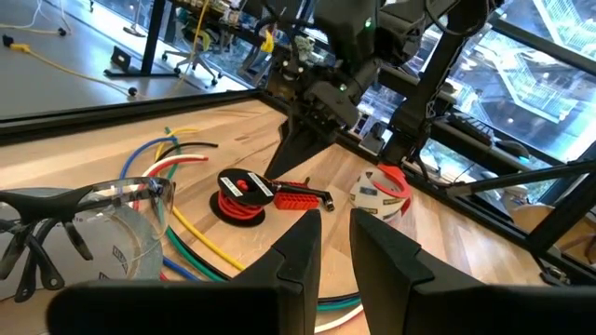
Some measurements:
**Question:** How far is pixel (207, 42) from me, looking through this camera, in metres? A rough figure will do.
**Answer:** Roughly 3.11 metres.

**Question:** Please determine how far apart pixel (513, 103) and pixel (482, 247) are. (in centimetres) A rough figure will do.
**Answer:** Straight line: 314 centimetres.

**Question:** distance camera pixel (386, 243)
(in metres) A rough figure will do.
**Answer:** 0.07 metres.

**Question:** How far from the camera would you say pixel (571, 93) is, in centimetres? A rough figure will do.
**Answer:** That's 279 centimetres.

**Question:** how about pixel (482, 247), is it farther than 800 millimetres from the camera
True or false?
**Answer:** false

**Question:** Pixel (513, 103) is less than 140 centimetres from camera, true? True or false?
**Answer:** false

